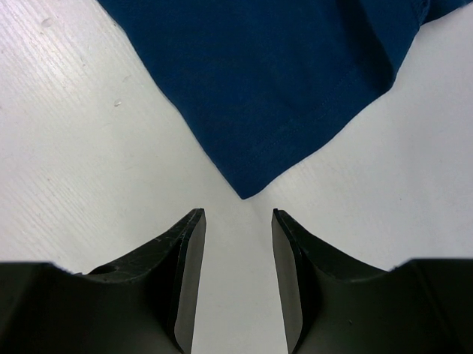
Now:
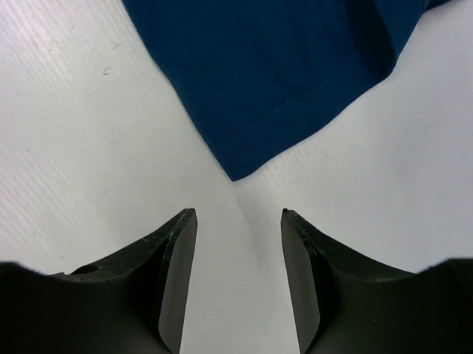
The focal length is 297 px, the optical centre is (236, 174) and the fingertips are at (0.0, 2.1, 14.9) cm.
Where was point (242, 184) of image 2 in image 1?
[251, 201]
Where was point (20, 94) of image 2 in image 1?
[39, 129]
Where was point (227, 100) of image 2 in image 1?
[233, 122]
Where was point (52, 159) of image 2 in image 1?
[72, 187]
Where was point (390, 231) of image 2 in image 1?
[402, 238]
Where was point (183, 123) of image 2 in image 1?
[191, 147]
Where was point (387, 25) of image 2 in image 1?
[384, 44]
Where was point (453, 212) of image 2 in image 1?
[465, 216]
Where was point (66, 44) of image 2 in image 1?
[79, 81]
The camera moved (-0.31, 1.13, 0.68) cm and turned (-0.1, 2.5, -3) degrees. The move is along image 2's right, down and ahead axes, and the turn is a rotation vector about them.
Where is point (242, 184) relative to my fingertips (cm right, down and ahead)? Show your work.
Match in image 1: (251, 201)
Lens distortion: small
Without the rotation = (251, 201) rotated by (0.1, -2.5, 3) degrees = (237, 201)
Disparity in y = 201 - 184 = 17 px
Pixels from centre = 201 - 174 = 27 px
Depth = (focal length × move down - pixels from centre × move ahead) / disparity = (297 × 1.13 - 27 × 0.68) / 17 = (335.61 - 18.36) / 17 = 317.25 / 17 = 18.7 cm
Right of the camera = (x - centre x) × depth / focal length = (242 - 236) × 18.7 / 297 = 0.4 cm
Down from the camera = (y - centre y) × depth / focal length = (184 - 174) × 18.7 / 297 = 0.6 cm
Offset = (right, down, depth) - fingertips = (0.4, 0.6, 18.7) - (0.0, 2.1, 14.9) = (0.4, -1.5, 3.8) cm
If I closed now, would that point be between the fingertips? no
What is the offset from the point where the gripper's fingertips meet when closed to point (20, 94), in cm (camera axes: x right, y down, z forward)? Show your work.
Match in image 1: (39, 129)
Lens distortion: small
Without the rotation = (39, 129) rotated by (0.1, -2.5, 3) degrees = (22, 116)
Disparity in y = 116 - 94 = 22 px
Pixels from centre = 116 - 174 = -58 px
Depth = (focal length × move down - pixels from centre × move ahead) / disparity = (297 × 1.13 - (-58) × 0.68) / 22 = (335.61 - (-39.44)) / 22 = 375.05 / 22 = 17.0 cm
Right of the camera ≈ -12.6 cm
Down from the camera ≈ -4.6 cm
Offset = (right, down, depth) - fingertips = (-12.6, -4.6, 17.0) - (0.0, 2.1, 14.9) = (-12.6, -6.7, 2.1) cm
If I closed now, would that point be between the fingertips? no
